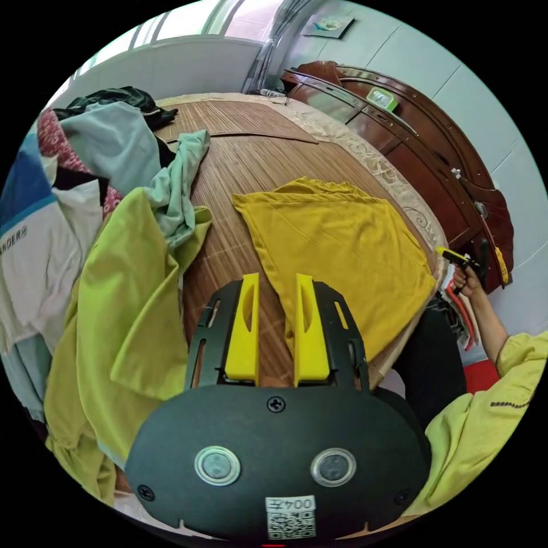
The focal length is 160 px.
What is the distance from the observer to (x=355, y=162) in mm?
687

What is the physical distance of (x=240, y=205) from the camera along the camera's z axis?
315 millimetres

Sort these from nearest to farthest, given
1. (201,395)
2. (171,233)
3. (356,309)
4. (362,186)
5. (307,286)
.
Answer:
(201,395)
(307,286)
(171,233)
(356,309)
(362,186)

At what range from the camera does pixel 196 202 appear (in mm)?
297

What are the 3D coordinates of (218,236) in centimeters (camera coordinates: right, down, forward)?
(-11.1, -8.0, 28.6)

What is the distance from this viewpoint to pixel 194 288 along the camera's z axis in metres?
0.238

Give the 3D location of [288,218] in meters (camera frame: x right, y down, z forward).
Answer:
(0.024, -0.131, 0.337)

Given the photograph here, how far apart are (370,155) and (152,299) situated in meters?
1.189

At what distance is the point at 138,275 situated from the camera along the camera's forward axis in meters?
0.130

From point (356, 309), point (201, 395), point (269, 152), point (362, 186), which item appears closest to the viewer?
point (201, 395)

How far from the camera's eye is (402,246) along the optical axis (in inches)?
18.35

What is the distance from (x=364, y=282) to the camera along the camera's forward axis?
1.094ft

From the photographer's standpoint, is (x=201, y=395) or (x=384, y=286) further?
(x=384, y=286)

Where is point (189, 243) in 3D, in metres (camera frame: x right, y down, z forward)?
(-0.146, -0.058, 0.241)

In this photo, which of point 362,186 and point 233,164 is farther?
point 362,186

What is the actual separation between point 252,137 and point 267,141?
0.062 meters

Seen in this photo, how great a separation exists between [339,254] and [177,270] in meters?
0.313

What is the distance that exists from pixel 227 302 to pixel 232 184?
36.4 cm

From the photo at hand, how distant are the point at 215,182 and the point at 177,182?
127mm

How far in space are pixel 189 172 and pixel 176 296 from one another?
279mm

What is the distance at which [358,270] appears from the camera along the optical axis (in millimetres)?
342

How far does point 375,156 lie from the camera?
70.3cm

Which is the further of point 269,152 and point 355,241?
point 269,152
